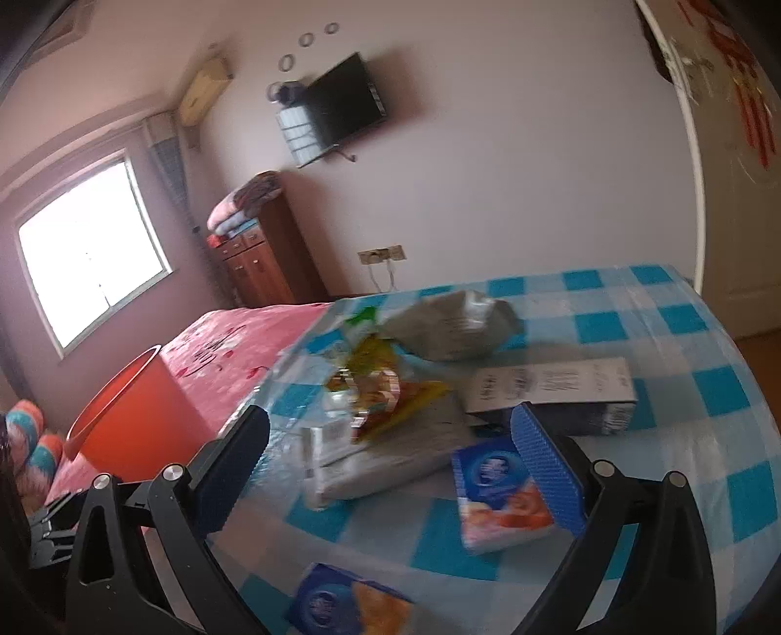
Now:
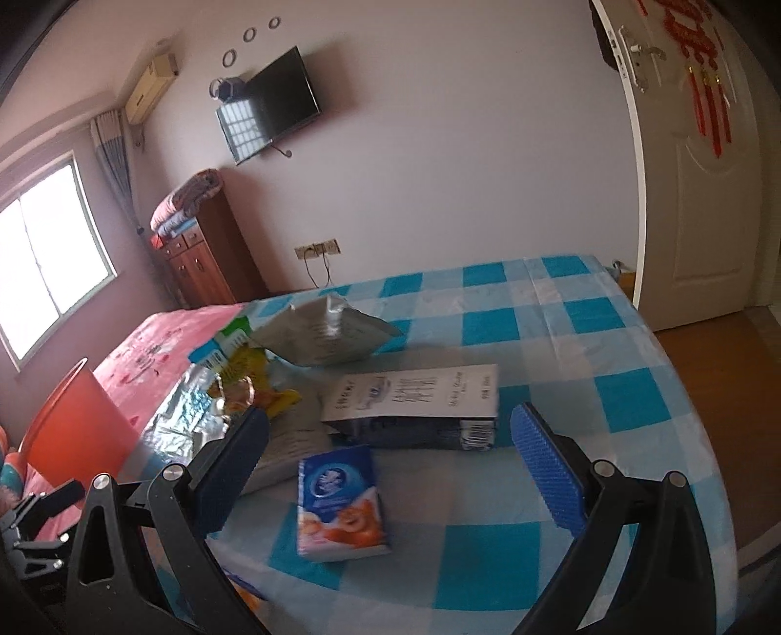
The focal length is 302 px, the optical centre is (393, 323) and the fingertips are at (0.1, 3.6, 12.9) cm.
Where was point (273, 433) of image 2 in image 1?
[410, 427]
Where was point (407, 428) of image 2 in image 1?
[557, 415]
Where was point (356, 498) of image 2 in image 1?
[524, 483]
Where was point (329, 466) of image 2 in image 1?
[489, 455]
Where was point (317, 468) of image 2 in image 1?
[475, 458]
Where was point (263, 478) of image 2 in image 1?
[403, 474]
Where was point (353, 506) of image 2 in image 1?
[522, 491]
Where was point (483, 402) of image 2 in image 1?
[624, 389]
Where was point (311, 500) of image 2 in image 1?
[475, 490]
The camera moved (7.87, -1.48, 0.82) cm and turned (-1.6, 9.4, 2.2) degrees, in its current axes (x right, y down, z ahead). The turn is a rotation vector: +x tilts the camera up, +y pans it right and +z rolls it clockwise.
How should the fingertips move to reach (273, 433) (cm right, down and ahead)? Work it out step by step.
Same point in image 1: (410, 427)
Lens distortion: too large to triangulate
Estimated depth ≈ 22.1 cm
Right of the camera ≈ -9.9 cm
Down from the camera ≈ 9.0 cm
Offset = (right, down, depth) - fingertips = (-9.9, 9.0, 22.1) - (0.1, 3.6, 12.9) = (-10.0, 5.4, 9.2) cm
Between the fingers? no
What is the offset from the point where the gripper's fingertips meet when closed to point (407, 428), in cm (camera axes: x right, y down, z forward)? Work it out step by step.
Same point in image 1: (557, 415)
Lens distortion: too large to triangulate
Estimated depth ≈ 19.5 cm
Right of the camera ≈ 1.0 cm
Down from the camera ≈ 7.1 cm
Offset = (right, down, depth) - fingertips = (1.0, 7.1, 19.5) - (0.1, 3.6, 12.9) = (0.9, 3.5, 6.6) cm
Between the fingers? no
